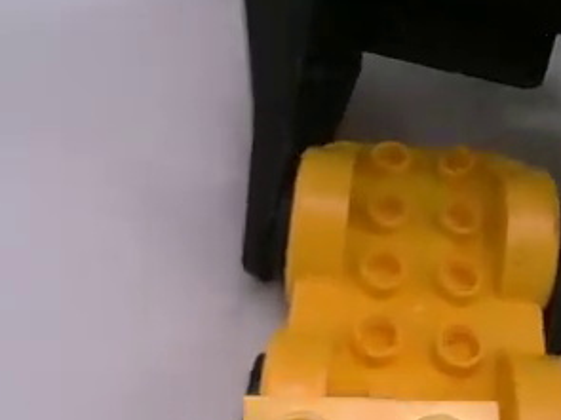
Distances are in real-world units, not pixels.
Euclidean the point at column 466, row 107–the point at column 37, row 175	0.12 m
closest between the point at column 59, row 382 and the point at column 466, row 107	the point at column 59, row 382
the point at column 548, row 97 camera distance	0.22 m
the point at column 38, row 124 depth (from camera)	0.21 m
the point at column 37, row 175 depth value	0.20 m
